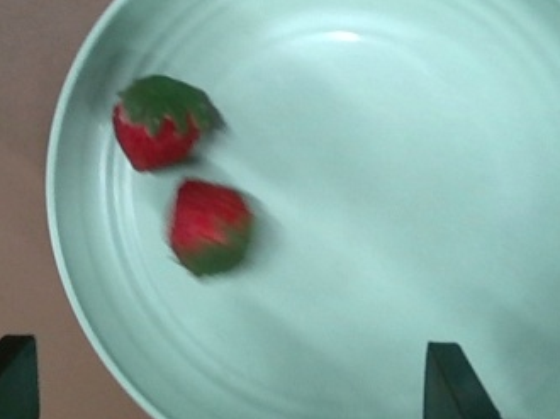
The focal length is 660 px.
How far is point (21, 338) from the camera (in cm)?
14.4
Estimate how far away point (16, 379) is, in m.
0.138
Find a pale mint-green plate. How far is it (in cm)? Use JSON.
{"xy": [440, 139], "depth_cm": 22.4}
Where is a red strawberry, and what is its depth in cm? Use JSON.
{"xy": [209, 219], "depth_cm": 22.3}
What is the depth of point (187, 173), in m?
0.244
